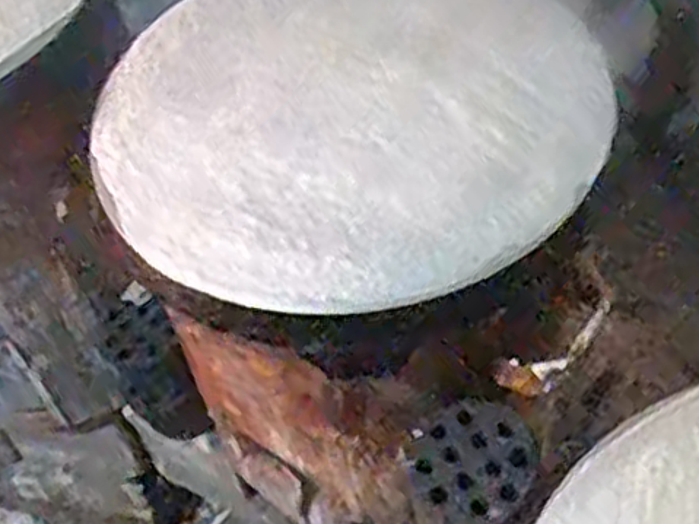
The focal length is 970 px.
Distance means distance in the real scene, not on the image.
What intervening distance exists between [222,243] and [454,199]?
15.9 centimetres

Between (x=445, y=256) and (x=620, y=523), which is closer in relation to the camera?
(x=620, y=523)

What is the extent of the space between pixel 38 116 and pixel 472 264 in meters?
0.47

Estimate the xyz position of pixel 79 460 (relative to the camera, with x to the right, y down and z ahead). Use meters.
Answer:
(-0.365, 0.268, 1.328)

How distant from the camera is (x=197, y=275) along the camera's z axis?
0.64 metres

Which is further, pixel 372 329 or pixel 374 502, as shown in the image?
pixel 374 502

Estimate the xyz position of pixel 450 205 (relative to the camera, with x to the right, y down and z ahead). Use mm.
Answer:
(68, -39, 656)

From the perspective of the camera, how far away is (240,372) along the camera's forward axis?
0.80 meters

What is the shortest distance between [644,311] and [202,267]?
943 mm

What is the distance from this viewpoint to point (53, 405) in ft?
3.74

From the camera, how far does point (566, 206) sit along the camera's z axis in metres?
0.65

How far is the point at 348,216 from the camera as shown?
656mm

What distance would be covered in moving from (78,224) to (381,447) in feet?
1.27

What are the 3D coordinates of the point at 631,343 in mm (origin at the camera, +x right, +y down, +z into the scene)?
(414, 120, 1423)

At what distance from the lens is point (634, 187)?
1430 millimetres

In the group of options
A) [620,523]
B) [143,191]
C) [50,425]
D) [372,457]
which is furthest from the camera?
[50,425]

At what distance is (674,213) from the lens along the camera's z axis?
56.32 inches

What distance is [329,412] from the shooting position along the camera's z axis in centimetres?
75.6

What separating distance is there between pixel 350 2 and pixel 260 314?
0.31 m

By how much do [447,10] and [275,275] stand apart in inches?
11.52

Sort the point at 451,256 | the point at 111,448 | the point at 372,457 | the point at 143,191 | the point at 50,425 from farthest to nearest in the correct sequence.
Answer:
the point at 111,448
the point at 50,425
the point at 372,457
the point at 143,191
the point at 451,256

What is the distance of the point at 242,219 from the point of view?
2.170 feet

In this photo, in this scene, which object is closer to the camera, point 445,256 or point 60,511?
point 445,256
